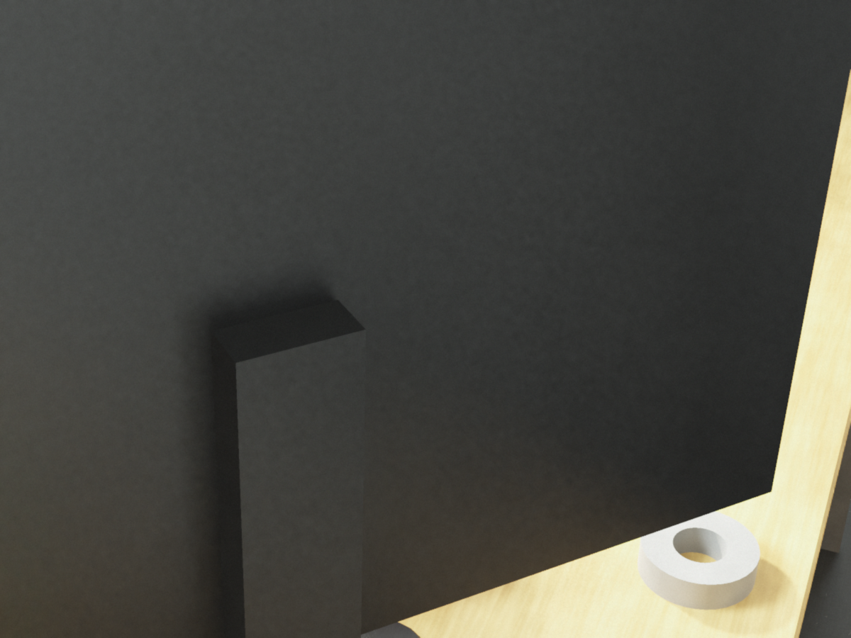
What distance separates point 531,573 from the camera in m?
0.785

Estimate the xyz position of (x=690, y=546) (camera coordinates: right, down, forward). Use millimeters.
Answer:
(158, 135, 944)

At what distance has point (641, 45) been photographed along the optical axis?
0.655 meters

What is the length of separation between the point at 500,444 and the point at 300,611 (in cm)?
12.2

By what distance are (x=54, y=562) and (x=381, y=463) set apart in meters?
0.147

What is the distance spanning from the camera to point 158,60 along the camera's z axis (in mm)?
552

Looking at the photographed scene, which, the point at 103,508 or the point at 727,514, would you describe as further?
the point at 727,514

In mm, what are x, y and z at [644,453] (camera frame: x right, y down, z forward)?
(108, 66, 783)

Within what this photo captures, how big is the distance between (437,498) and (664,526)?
15.1 centimetres

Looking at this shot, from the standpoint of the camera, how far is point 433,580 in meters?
0.753

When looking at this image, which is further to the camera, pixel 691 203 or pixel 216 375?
pixel 691 203

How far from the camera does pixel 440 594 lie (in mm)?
760

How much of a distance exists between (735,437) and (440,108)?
284 mm

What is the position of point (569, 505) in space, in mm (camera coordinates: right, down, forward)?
(71, 91, 775)

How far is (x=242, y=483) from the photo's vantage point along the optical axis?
2.065 ft

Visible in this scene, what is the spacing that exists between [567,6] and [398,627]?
38.6cm

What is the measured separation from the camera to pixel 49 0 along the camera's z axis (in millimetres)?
522

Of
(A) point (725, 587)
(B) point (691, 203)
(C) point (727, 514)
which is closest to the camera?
(B) point (691, 203)

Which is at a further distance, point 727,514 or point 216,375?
point 727,514

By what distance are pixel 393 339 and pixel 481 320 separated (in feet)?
0.141

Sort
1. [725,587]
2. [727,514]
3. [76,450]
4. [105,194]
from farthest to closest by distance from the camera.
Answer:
[727,514]
[725,587]
[76,450]
[105,194]

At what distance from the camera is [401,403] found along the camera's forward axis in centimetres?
68.7

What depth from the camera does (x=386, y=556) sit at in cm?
72.9
